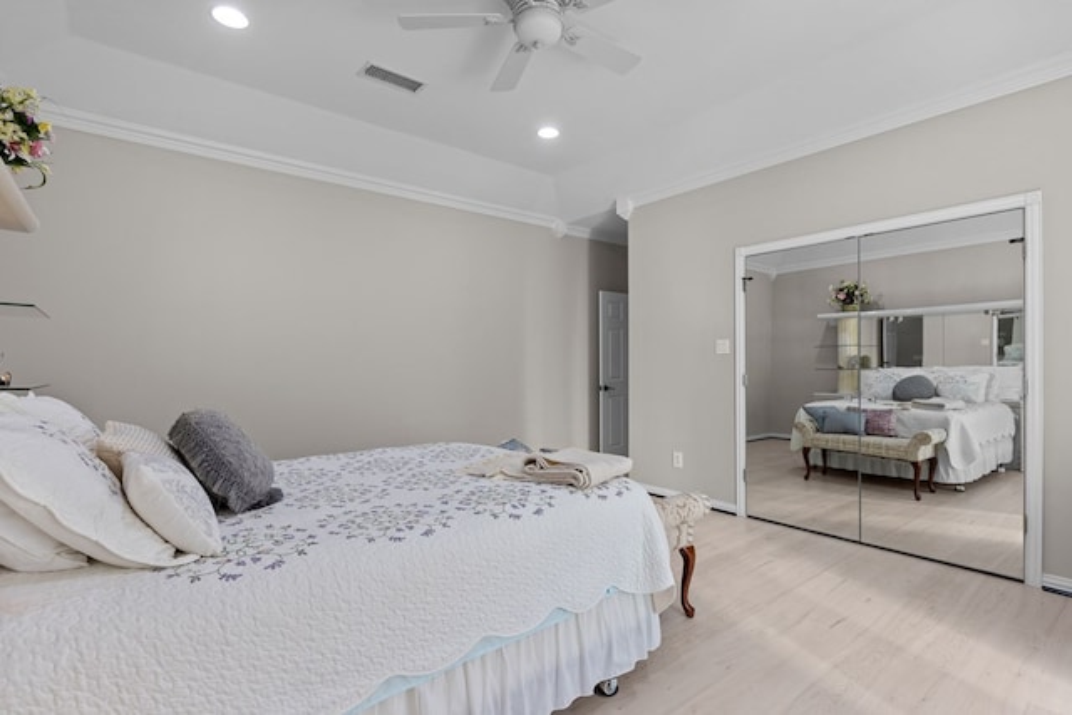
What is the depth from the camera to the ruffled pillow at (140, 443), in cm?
164.6
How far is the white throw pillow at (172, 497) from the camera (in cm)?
130.2
